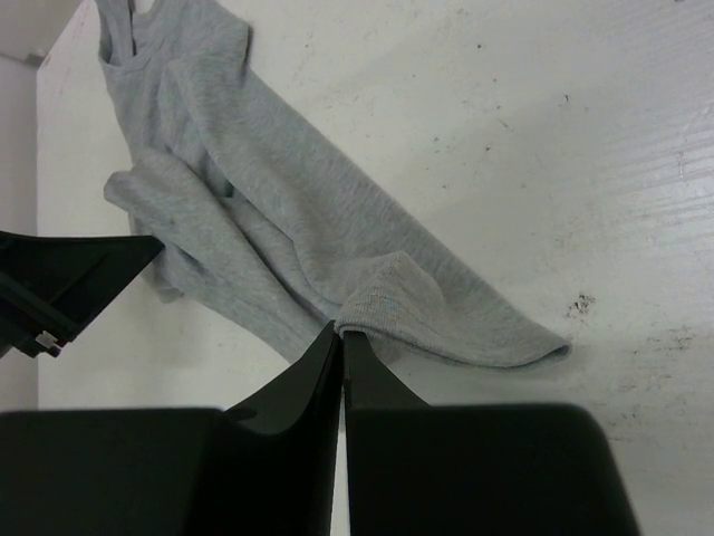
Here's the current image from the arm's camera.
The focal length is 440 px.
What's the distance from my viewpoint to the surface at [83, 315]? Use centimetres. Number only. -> 26.9
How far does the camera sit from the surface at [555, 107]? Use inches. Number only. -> 6.7
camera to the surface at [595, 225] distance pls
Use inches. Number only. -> 6.3
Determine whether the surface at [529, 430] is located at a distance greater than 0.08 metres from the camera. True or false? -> false
